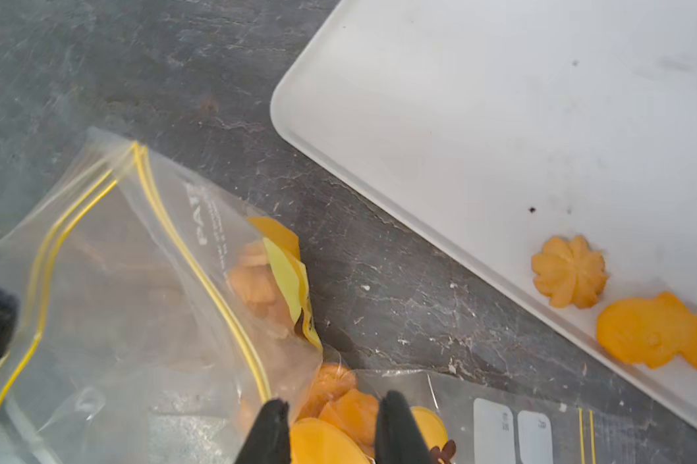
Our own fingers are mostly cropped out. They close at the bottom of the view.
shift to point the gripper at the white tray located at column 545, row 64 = right by 161 mm and up by 14 mm
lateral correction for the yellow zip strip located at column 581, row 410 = right by 149 mm
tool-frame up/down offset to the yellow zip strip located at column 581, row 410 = down by 141 mm
